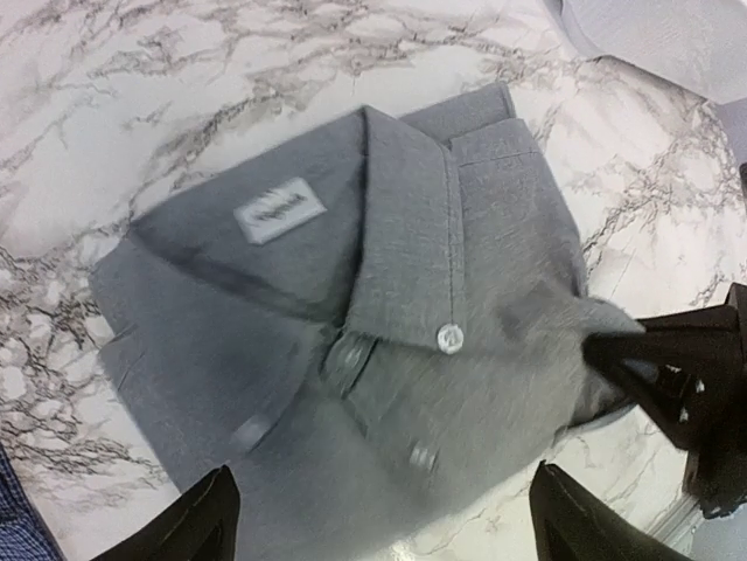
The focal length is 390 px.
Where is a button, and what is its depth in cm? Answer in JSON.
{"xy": [449, 338], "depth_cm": 21.0}
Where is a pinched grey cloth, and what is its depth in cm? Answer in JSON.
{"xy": [354, 318], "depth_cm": 20.7}
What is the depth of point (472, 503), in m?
0.24
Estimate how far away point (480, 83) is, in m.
0.27
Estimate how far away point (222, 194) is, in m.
0.21
